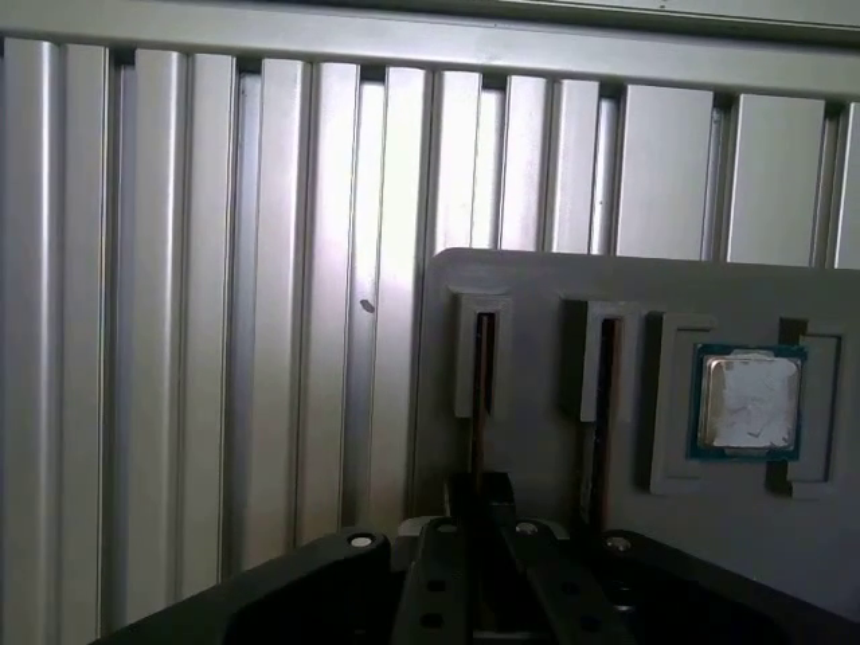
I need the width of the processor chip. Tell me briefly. Approximately 3.5 centimeters.
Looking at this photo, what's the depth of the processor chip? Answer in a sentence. I'd estimate 16.5 centimeters.
